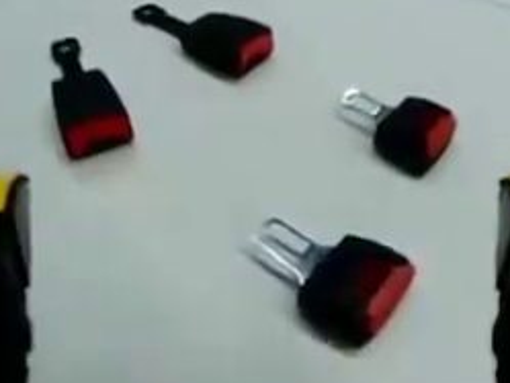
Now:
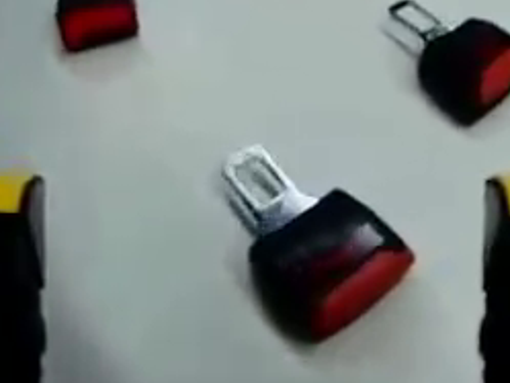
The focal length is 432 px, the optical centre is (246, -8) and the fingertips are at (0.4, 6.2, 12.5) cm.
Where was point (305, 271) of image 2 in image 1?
[345, 293]
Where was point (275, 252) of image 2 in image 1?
[321, 286]
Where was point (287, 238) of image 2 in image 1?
[327, 275]
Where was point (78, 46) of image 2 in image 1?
[81, 153]
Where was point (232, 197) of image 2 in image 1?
[265, 260]
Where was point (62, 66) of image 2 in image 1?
[70, 172]
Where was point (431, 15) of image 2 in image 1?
[373, 99]
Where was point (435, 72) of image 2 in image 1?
[387, 142]
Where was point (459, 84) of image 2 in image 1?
[410, 148]
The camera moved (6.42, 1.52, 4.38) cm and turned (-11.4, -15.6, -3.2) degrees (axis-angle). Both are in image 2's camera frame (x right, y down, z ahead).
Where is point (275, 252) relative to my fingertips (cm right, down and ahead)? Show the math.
Match in image 1: (321, 286)
Lens distortion: large, but it mostly cancels out here
Without the rotation = (321, 286) rotated by (11.4, 15.6, 3.2) degrees = (421, 197)
Disparity in x = 421 - 275 = 146 px
Pixels from centre = 421 - 246 = 175 px
Depth = (focal length * move right - pixels from centre * move ahead) / disparity = (432 * 6.42 - 175 * 4.38) / 146 = (2773.44 - 766.5) / 146 = 2006.94 / 146 = 13.7 cm
Right of the camera ≈ 1.0 cm
Down from the camera ≈ 9.5 cm
From the fingertips = (right, down, depth) - fingertips = (1.0, 9.5, 13.7) - (0.4, 6.2, 12.5) = (0.6, 3.3, 1.2) cm
Would the fingertips close on that exact spot? no
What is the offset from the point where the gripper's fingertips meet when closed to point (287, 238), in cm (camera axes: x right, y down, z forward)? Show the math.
Match in image 1: (327, 275)
Lens distortion: large, but it mostly cancels out here
Without the rotation = (327, 275) rotated by (11.4, 15.6, 3.2) degrees = (429, 189)
Disparity in x = 429 - 287 = 142 px
Pixels from centre = 429 - 246 = 183 px
Depth = (focal length * move right - pixels from centre * move ahead) / disparity = (432 * 6.42 - 183 * 4.38) / 142 = (2773.44 - 801.54) / 142 = 1971.9 / 142 = 13.9 cm
Right of the camera ≈ 1.5 cm
Down from the camera ≈ 9.0 cm
From the fingertips = (right, down, depth) - fingertips = (1.5, 9.0, 13.9) - (0.4, 6.2, 12.5) = (1.1, 2.8, 1.4) cm
Would the fingertips close on that exact spot? no
